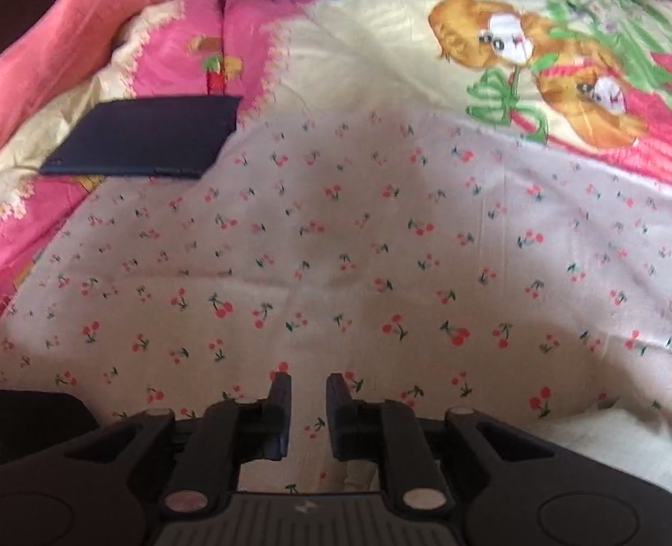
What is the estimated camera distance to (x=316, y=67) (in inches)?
15.47

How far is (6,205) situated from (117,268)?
216mm

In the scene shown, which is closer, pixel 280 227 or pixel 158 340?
pixel 158 340

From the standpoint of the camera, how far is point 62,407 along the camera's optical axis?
211 millimetres

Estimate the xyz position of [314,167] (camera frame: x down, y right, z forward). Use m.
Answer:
(-0.088, -0.018, 0.332)

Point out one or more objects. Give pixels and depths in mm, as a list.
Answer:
- sheet (365, 259): 272 mm
- dark flat case (148, 142): 414 mm

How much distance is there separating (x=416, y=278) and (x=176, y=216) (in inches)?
8.58

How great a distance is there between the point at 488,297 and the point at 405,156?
14.1 cm

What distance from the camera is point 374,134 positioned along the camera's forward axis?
0.337m

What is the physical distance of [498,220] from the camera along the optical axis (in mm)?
267

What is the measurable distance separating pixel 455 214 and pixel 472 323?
0.088 metres

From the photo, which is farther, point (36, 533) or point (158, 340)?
point (158, 340)

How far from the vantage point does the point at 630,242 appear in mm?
252

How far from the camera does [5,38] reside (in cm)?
45.7

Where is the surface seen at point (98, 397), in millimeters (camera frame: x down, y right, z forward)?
(87, -166, 240)

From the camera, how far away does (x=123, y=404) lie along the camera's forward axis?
0.237 metres

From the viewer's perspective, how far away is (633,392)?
18.1 centimetres

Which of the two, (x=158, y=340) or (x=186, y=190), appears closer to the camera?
(x=158, y=340)
